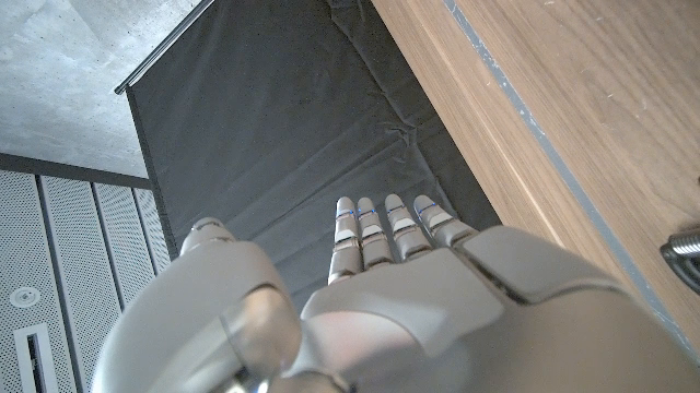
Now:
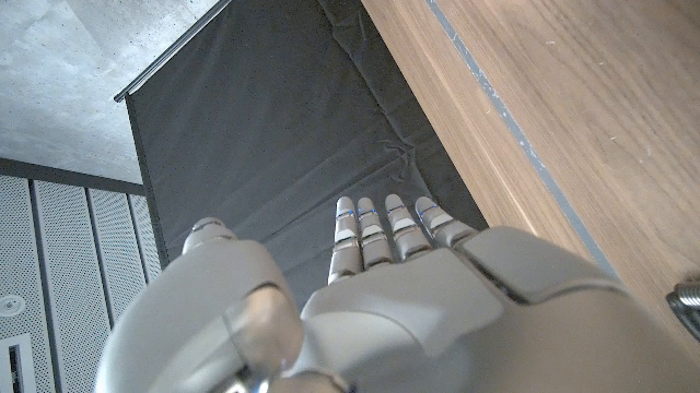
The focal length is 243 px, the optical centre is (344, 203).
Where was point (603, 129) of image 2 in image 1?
[600, 87]
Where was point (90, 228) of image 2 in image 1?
[98, 222]
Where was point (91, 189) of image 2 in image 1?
[96, 183]
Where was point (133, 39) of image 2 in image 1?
[131, 30]
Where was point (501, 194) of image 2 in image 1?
[502, 169]
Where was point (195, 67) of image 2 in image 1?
[193, 55]
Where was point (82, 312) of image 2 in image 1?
[95, 303]
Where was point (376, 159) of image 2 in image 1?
[378, 142]
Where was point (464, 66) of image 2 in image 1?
[463, 38]
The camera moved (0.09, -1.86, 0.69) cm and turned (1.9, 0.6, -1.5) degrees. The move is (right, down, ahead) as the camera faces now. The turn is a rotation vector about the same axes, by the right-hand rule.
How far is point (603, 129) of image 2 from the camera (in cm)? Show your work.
Same point in image 1: (600, 87)
Lens distortion: small, but non-square pixels can throw off triangulation
Estimated depth ~ 18.4 cm
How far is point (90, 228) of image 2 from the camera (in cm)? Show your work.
Same point in image 1: (98, 222)
Lens distortion: small
Without the rotation = (98, 222) rotated by (-1.9, -0.6, 1.5) degrees = (92, 224)
Disparity in y = 224 - 228 = -4 px, too small to triangulate
Estimated depth ~ 119.0 cm
